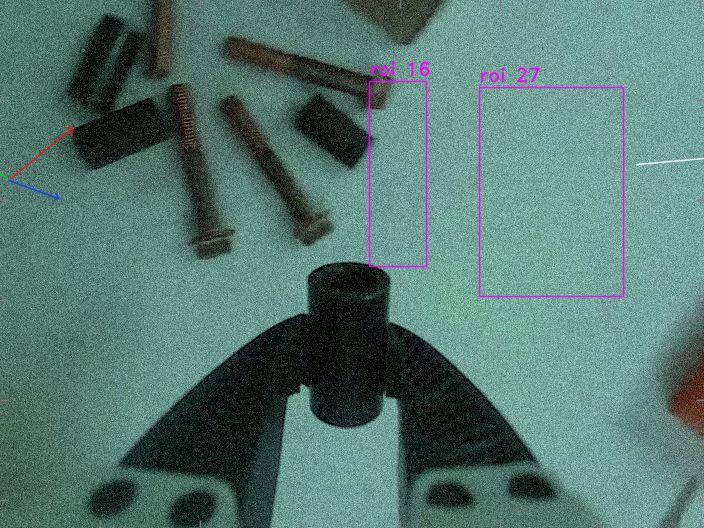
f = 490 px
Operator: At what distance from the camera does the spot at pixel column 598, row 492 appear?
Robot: 0.259 metres
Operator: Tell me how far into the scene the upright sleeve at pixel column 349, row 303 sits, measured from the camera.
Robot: 0.122 metres
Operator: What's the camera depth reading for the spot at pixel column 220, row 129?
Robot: 0.219 metres
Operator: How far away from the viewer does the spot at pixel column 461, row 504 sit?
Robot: 0.074 metres
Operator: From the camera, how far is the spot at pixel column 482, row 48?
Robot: 0.237 metres
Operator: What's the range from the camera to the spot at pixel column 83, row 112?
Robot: 0.209 metres
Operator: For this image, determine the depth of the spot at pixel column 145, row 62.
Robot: 0.213 metres
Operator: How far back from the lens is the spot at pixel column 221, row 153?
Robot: 0.220 metres
